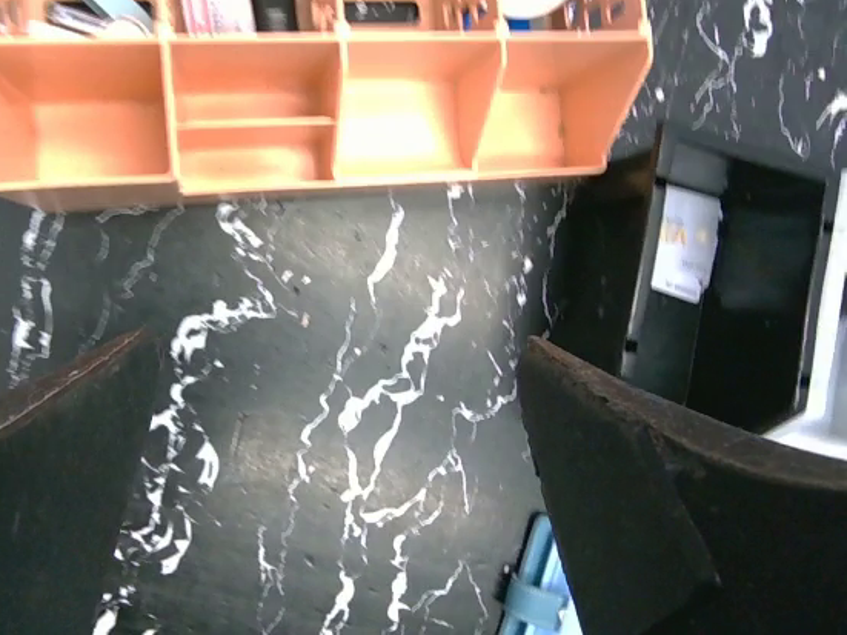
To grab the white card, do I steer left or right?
Right.

